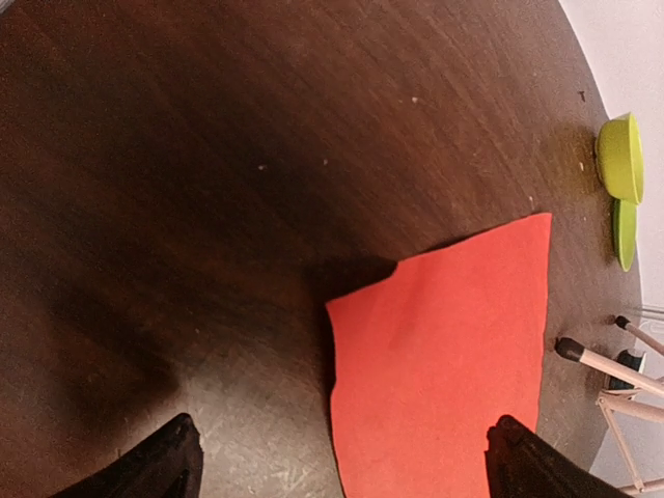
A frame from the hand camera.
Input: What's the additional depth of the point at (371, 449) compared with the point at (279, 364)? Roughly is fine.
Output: Something like 3 centimetres.
